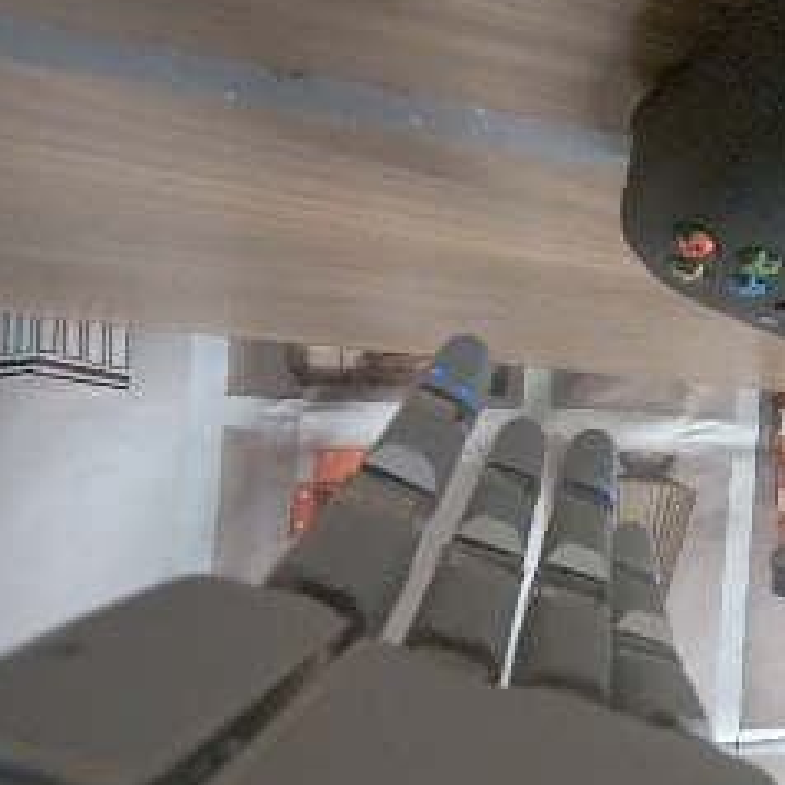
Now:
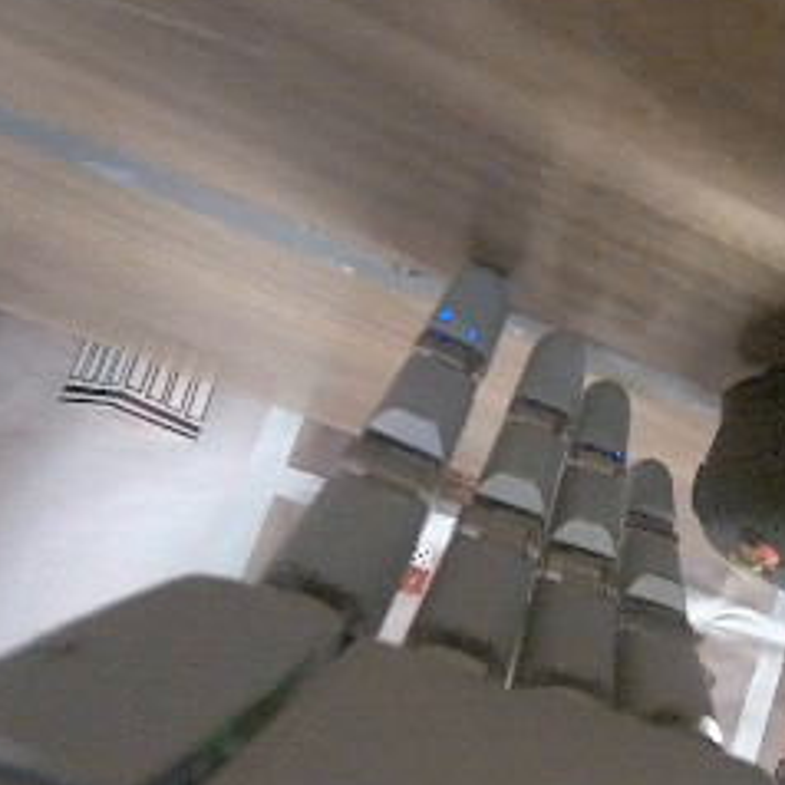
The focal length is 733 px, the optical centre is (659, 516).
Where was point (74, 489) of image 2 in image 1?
[21, 468]
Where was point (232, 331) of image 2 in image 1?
[129, 238]
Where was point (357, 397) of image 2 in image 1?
[277, 284]
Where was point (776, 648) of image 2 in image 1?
[747, 450]
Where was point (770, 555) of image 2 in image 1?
[705, 243]
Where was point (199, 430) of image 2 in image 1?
[128, 378]
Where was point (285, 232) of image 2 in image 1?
[153, 64]
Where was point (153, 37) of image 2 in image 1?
out of view
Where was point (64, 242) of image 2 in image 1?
out of view
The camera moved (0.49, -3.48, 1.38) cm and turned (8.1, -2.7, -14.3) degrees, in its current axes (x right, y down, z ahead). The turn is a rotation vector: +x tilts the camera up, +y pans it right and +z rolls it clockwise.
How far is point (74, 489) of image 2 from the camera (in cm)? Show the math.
Same point in image 1: (21, 468)
Lens distortion: small
Corrected for the turn = (21, 468) rotated by (-8.1, 2.7, 14.3) degrees = (104, 426)
Parallax in y = 426 - 489 = -63 px
Pixels from centre = 426 - 516 = -90 px
Depth = (focal length * move down - pixels from centre * move ahead) / parallax = (733 * (-3.48) - (-90) * 1.38) / (-63) = (-2550.84 - (-124.2)) / (-63) = -2426.64 / (-63) = 38.5 cm
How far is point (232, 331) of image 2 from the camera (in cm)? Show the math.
Same point in image 1: (129, 238)
Lens distortion: small, but non-square pixels can throw off triangulation
Depth: about 28.6 cm
